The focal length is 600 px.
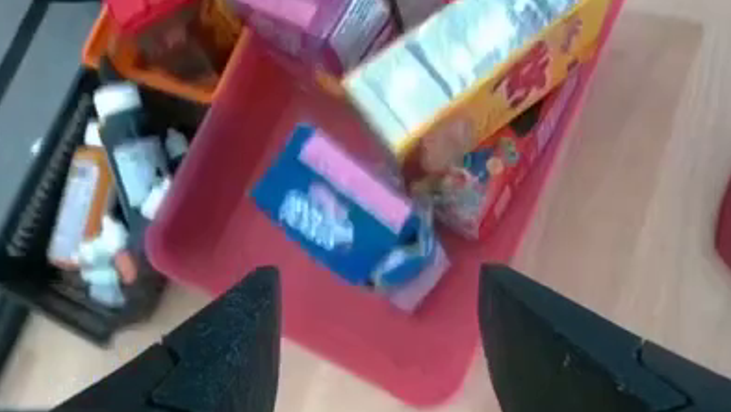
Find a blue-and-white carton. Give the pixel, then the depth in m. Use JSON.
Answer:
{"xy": [340, 212], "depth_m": 0.249}

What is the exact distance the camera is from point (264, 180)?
0.26m

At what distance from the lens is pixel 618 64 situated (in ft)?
1.18

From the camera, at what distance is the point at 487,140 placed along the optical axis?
318mm

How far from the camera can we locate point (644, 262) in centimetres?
33.3

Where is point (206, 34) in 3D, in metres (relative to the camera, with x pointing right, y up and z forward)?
(-0.101, 0.109, 0.370)

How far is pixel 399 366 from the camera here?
34.6 cm

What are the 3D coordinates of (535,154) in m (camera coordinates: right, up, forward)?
(0.091, 0.028, 0.332)

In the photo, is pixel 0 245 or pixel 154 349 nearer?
pixel 154 349

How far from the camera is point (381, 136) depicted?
25.4cm

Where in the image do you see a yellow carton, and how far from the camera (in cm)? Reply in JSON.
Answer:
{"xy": [492, 36], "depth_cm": 24.9}

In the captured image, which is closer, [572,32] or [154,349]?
[154,349]

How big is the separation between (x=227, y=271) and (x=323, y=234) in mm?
154

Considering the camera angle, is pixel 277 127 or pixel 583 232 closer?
pixel 583 232

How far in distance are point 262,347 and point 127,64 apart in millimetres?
350

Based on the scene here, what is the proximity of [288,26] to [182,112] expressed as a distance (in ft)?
0.42

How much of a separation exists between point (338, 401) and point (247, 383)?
0.29 meters

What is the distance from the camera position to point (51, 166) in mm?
381

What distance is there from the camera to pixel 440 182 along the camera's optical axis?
319 mm
